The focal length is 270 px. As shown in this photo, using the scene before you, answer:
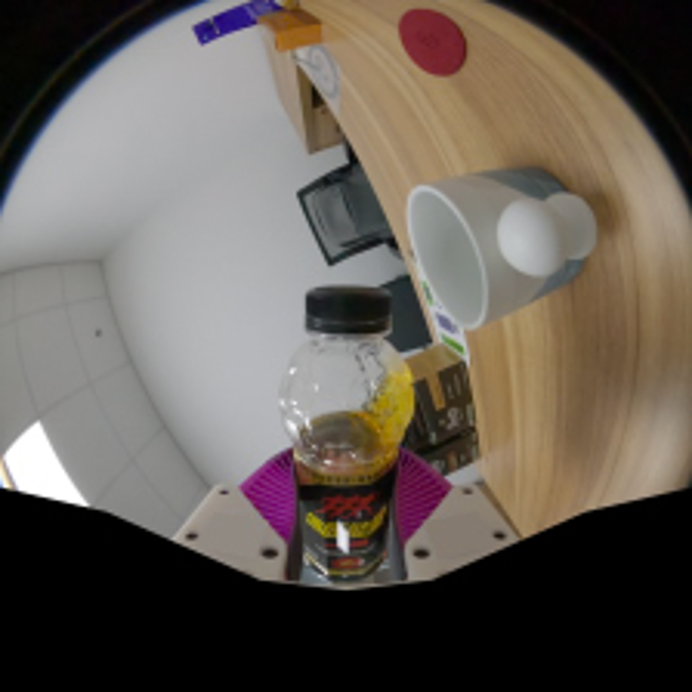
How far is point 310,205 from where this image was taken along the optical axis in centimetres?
119.6

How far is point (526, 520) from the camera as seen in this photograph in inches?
11.77

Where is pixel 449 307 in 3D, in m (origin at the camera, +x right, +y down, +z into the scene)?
(0.066, -0.024, 0.167)

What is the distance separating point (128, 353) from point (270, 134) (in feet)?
6.52

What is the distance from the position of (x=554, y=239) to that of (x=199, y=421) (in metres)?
2.22

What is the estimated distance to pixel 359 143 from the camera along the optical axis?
407mm

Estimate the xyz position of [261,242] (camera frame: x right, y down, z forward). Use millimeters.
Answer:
(-537, -632, 1531)

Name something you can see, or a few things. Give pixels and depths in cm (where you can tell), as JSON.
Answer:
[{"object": "flat red disc", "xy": [430, 41]}, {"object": "white cylindrical mug", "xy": [471, 248]}, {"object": "light wooden worktop", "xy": [526, 341], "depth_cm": 22.1}, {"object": "pale tiled floor", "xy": [66, 347]}, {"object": "black screw cap", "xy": [347, 310]}]

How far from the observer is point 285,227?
59.58 inches

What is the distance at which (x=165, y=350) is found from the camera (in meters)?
1.67

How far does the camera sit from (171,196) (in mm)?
1393

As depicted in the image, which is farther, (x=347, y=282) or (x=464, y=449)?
(x=347, y=282)

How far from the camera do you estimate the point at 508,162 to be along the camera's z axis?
13.4 cm

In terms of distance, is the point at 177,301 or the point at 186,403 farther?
the point at 186,403

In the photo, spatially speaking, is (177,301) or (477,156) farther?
(177,301)

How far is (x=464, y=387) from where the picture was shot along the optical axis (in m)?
0.44

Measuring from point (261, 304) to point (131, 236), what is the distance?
129.7 centimetres

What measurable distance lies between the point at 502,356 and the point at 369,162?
1.346ft
